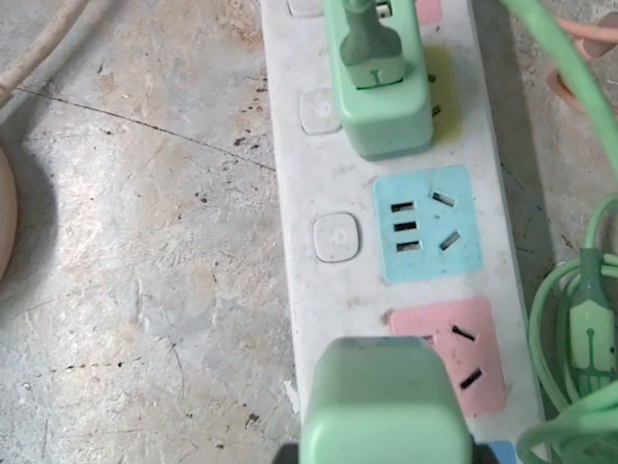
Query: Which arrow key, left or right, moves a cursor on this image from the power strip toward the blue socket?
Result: right
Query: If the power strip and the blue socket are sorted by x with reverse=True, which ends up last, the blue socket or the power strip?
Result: the power strip
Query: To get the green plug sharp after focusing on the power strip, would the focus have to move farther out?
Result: no
